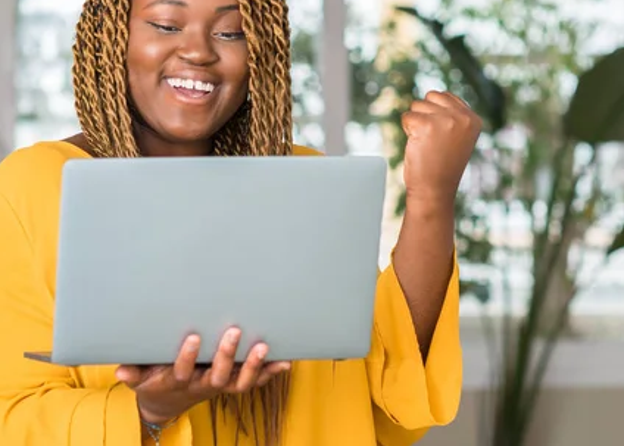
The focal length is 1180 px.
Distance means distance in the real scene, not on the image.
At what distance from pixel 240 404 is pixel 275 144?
0.94 ft

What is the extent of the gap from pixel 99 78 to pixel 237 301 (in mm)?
359

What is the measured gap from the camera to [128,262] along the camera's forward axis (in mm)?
1048

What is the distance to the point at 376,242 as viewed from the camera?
1.10 meters

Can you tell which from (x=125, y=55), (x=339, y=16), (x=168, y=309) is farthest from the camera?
(x=339, y=16)

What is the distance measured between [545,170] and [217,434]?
327 centimetres

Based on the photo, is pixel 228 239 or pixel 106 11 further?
pixel 106 11

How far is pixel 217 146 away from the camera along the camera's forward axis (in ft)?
4.55

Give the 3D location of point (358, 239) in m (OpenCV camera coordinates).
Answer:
(0.04, 0.01, 1.09)

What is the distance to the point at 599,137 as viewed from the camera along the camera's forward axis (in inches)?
155

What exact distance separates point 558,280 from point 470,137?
327 centimetres

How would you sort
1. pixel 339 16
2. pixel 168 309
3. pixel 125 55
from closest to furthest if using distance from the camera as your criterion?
pixel 168 309 < pixel 125 55 < pixel 339 16

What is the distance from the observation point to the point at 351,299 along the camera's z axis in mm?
1089

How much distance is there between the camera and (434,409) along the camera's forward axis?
4.34 feet

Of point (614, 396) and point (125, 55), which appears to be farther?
point (614, 396)

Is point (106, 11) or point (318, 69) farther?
point (318, 69)

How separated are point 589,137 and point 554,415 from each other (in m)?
1.16

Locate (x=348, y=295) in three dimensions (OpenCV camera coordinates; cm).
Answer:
(3, 7, 109)

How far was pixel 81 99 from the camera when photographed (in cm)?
131

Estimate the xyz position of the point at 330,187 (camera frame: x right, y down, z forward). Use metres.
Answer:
(0.02, -0.03, 1.07)

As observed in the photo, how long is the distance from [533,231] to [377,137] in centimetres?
69

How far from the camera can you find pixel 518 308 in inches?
177

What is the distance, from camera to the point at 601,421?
14.8ft
